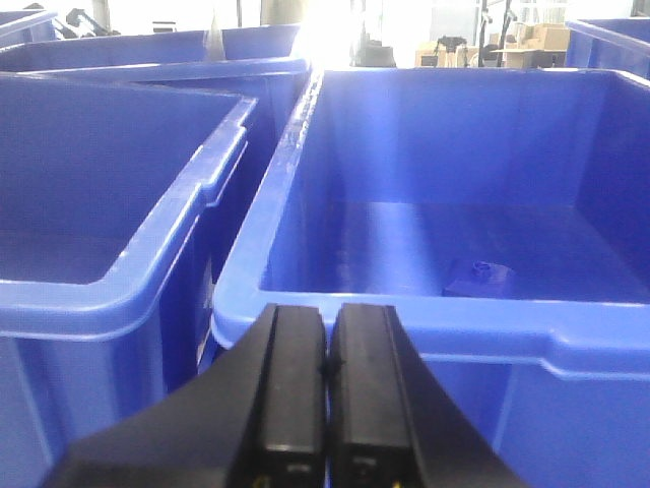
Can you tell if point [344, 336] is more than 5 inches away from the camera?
No.

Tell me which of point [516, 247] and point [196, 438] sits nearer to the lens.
Point [196, 438].

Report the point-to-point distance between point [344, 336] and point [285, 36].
~30.0 inches.

